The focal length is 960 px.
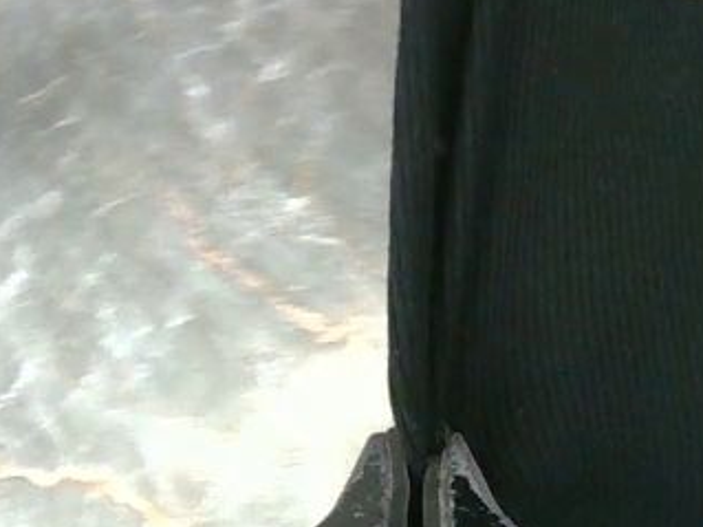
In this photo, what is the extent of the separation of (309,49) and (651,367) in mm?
116

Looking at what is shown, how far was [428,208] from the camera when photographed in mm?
191

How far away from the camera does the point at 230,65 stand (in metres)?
0.25

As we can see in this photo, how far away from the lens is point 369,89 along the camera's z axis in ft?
0.76

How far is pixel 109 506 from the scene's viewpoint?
0.23 metres

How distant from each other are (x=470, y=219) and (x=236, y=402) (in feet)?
0.24

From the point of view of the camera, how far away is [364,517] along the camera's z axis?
0.10 m

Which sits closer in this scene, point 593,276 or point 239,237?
point 593,276

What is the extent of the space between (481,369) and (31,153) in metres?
0.14

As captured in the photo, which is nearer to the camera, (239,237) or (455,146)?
(455,146)

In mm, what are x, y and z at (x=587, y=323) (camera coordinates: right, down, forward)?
(46, 12, 181)

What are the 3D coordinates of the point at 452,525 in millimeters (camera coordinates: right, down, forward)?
(11, 28, 100)

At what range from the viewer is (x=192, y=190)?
9.55 inches

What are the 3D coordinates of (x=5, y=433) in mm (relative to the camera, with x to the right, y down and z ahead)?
(-88, 44, 248)

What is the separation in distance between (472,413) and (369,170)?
69 millimetres

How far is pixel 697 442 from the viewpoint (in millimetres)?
172

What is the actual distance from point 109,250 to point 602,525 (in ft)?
0.46

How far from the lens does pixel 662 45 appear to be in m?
0.19

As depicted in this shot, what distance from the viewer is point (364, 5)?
236mm

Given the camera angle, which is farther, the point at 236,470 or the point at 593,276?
the point at 236,470

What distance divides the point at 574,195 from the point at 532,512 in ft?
0.21
